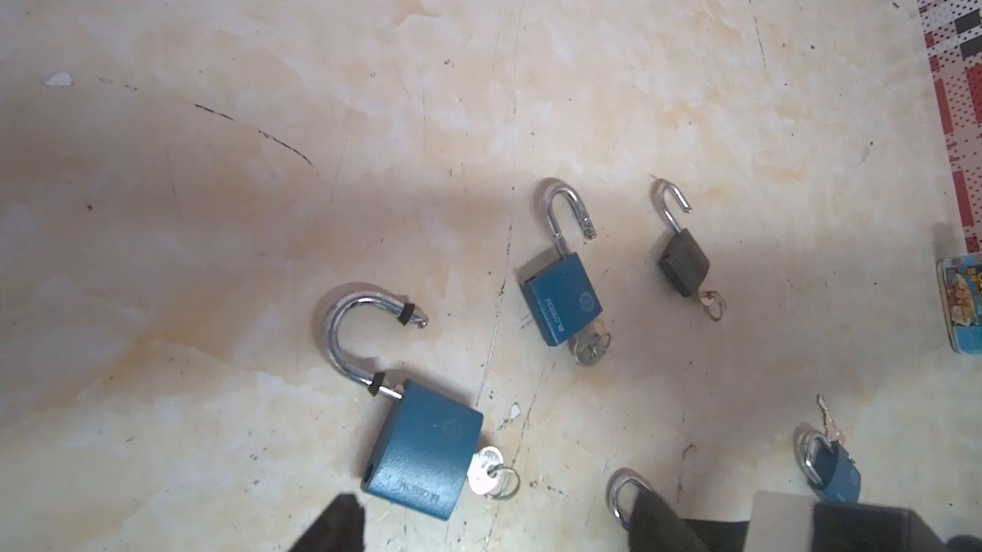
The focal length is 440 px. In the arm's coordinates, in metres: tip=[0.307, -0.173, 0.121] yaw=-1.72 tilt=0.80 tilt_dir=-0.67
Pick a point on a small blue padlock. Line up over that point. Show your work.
Small blue padlock: pixel (559, 293)
Going straight down, the gripper lands at: (384, 451)
Offset right in the picture ≈ 0.086 m
Offset up in the picture ≈ 0.066 m
Picture right, in the arm's axes = (cos(yaw), sin(yaw)) = (cos(-1.72), sin(-1.72)) = (-0.149, -0.989)
Picture up, in the arm's axes = (-sin(yaw), cos(yaw)) = (0.989, -0.149)
Move = offset right × picture right + offset up × picture up = 0.086 × (-0.149, -0.989) + 0.066 × (0.989, -0.149) = (0.052, -0.095) m
Target = tip + move = (0.307, -0.173) + (0.052, -0.095) = (0.359, -0.268) m
Length of the move = √(0.052² + (-0.095)²) = 0.108 m
Lined up before the move (within 0.02 m)? 0.108 ≥ 0.02, so no
